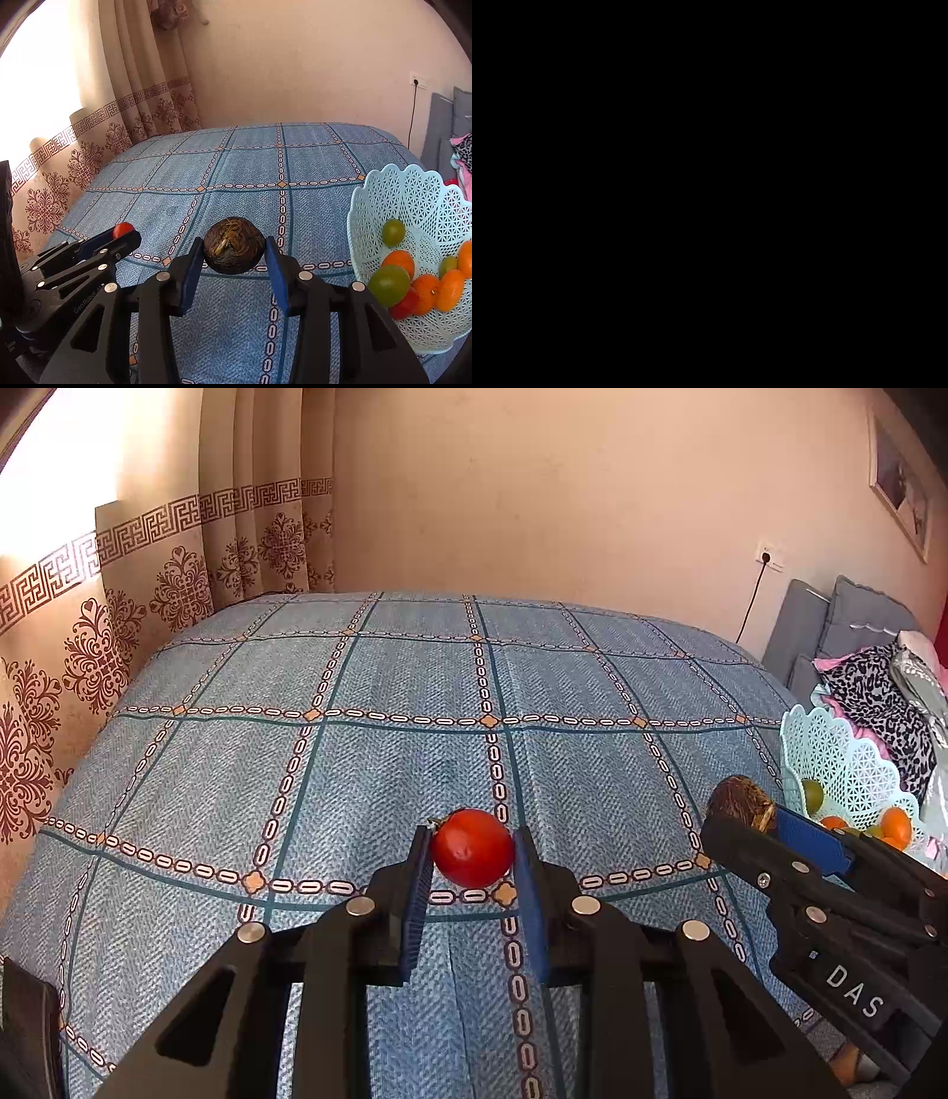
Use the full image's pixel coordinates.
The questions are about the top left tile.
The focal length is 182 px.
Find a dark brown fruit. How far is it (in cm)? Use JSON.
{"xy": [234, 249], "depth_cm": 10.5}
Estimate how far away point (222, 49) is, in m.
0.80
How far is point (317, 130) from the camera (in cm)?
38.9
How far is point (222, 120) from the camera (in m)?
1.11
